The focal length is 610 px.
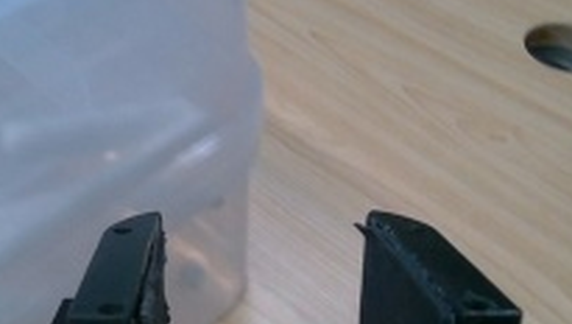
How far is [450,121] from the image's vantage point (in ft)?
1.171

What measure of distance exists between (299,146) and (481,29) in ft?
0.526

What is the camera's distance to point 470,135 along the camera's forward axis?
349 millimetres

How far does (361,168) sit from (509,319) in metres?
0.259

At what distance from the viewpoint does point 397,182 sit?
1.064 ft

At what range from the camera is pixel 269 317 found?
0.268 m

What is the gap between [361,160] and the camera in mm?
334

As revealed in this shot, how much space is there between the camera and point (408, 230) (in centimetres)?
9.5

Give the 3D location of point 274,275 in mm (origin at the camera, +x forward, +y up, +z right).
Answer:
(283, -53, -6)

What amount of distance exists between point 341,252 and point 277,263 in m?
0.031

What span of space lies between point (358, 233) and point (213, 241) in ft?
0.306

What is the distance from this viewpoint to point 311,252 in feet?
0.959

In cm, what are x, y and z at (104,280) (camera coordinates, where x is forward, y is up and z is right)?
(7.7, -1.6, -2.4)

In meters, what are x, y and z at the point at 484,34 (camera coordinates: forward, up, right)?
(0.413, 0.080, 0.124)

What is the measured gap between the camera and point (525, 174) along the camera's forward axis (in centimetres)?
33.1

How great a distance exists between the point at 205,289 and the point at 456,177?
15.3 cm

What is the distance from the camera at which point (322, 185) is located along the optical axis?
321 millimetres

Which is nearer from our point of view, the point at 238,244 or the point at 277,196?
the point at 238,244

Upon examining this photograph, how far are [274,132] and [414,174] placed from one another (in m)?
0.079
